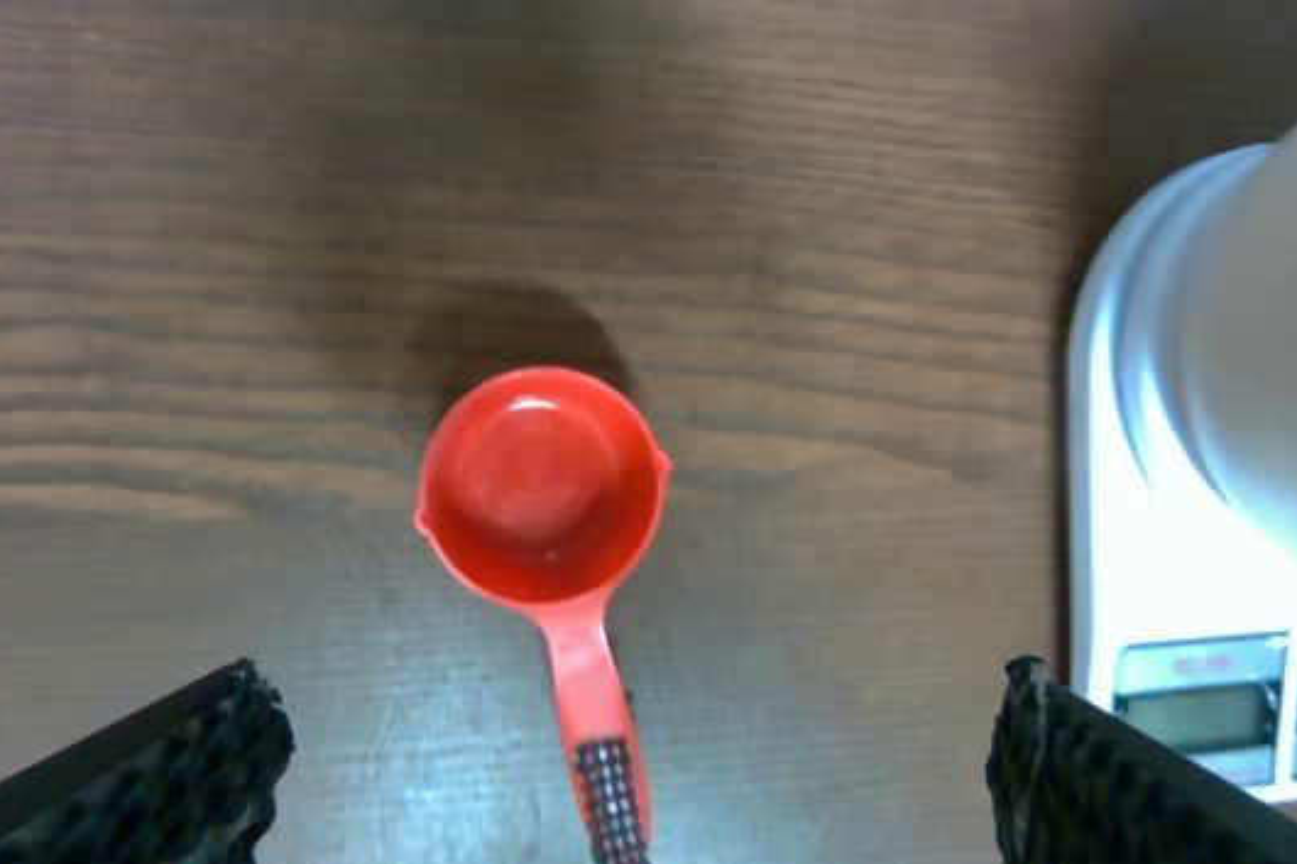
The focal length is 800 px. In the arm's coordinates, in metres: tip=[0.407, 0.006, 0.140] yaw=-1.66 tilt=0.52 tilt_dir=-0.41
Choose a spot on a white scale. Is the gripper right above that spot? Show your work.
White scale: pixel (1261, 671)
Spot straight below the gripper: (556, 580)
Error right in the picture ≈ 0.234 m
Error up in the picture ≈ -0.034 m
Picture right, in the arm's axes = (cos(yaw), sin(yaw)) = (cos(-1.66), sin(-1.66)) = (-0.089, -0.996)
Picture up, in the arm's axes = (-sin(yaw), cos(yaw)) = (0.996, -0.089)
Move = error right · picture right + error up · picture up = 0.234 · (-0.089, -0.996) + (-0.034) · (0.996, -0.089) = (-0.055, -0.230) m
Goal = tip + move = (0.407, 0.006) + (-0.055, -0.230) = (0.352, -0.224) m
Length of the move = √((-0.055)² + (-0.230)²) = 0.236 m
Lined up (within 0.02 m)? 0.236 ≥ 0.02, so no
